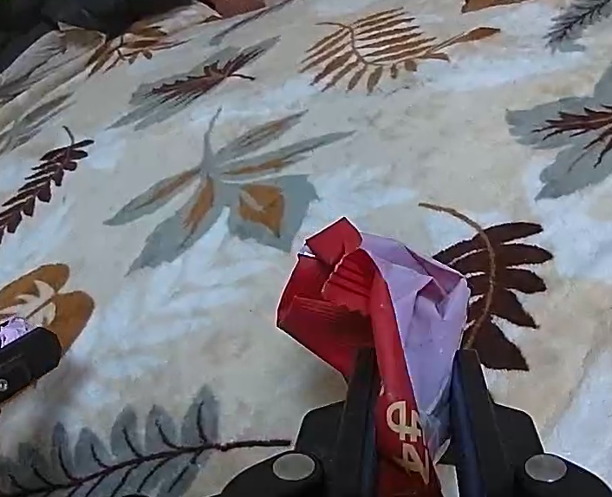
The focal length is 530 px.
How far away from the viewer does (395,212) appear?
26.6 cm

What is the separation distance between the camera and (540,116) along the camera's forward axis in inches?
11.24

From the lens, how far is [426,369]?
0.339 feet

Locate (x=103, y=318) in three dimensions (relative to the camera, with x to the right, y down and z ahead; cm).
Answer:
(-11.3, 3.9, 27.8)

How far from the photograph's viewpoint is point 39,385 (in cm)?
25.4

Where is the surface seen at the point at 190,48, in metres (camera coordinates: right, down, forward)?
(-0.139, -0.225, 0.572)

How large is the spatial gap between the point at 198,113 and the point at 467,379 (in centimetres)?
35.3

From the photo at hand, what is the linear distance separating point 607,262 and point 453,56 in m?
0.22

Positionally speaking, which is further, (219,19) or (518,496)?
(219,19)

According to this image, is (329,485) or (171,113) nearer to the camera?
(329,485)

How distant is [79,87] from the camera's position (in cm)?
57.2

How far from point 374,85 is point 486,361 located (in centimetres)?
24.0

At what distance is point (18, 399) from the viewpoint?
25.0cm

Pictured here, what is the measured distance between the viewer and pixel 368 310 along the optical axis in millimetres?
120

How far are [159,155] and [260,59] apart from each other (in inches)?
5.68

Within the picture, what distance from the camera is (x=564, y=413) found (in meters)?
0.16

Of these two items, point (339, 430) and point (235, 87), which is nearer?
point (339, 430)
